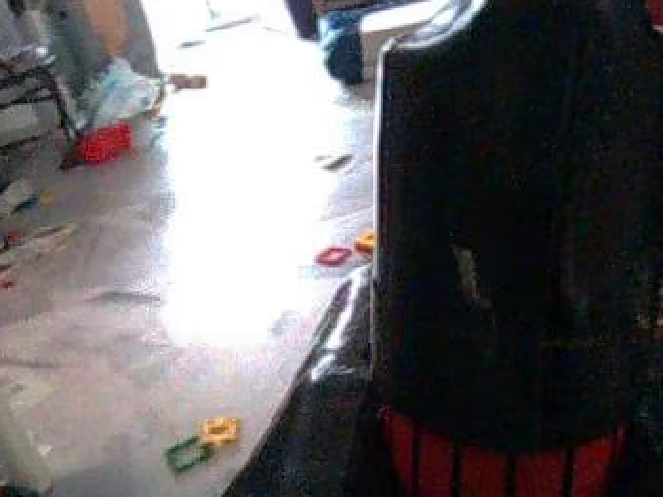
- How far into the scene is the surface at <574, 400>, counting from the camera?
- roughly 2.3 in
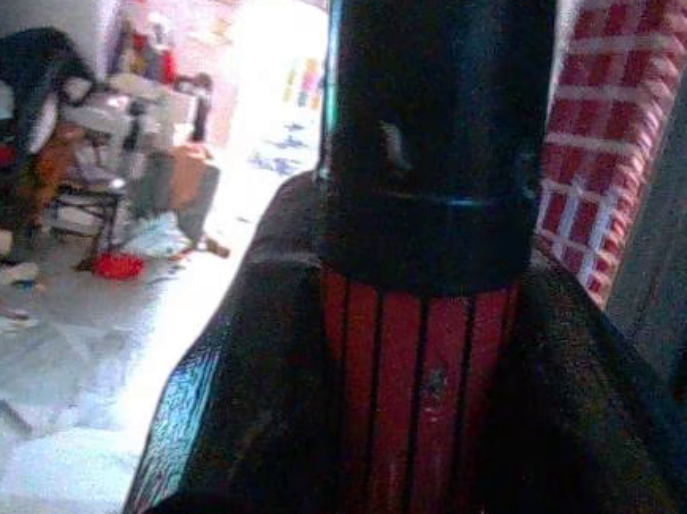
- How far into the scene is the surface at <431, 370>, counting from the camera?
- roughly 2.5 in
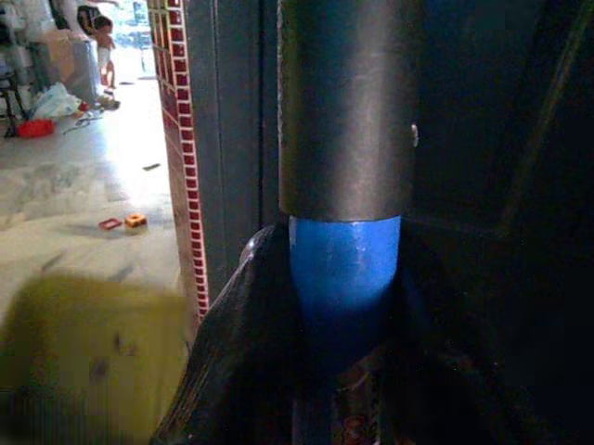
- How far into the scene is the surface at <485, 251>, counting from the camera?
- roughly 21.0 in
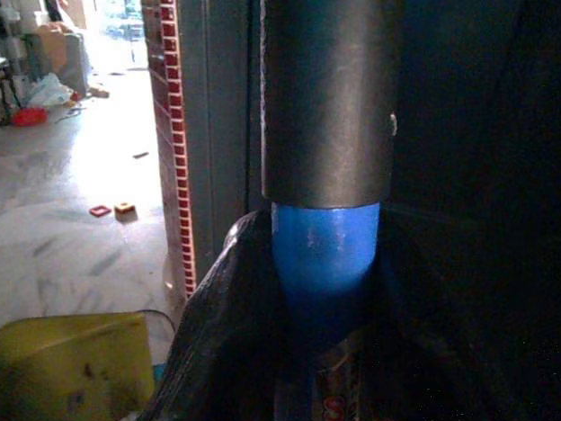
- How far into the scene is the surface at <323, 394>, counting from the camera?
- roughly 3.0 in
